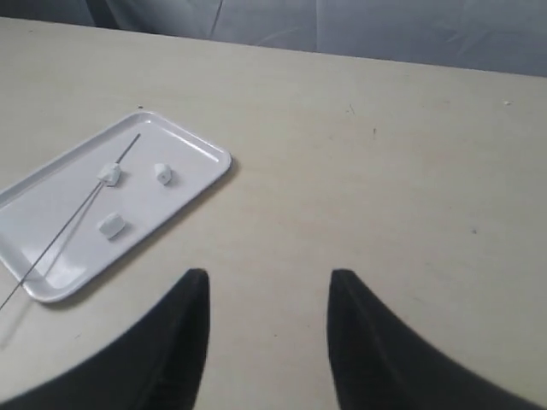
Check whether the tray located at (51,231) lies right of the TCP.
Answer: No
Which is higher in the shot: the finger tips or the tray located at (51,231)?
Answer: The tray located at (51,231)
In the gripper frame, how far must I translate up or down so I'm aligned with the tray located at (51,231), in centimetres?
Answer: 14.1 centimetres down
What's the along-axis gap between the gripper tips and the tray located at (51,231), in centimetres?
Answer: Roughly 33.0 centimetres
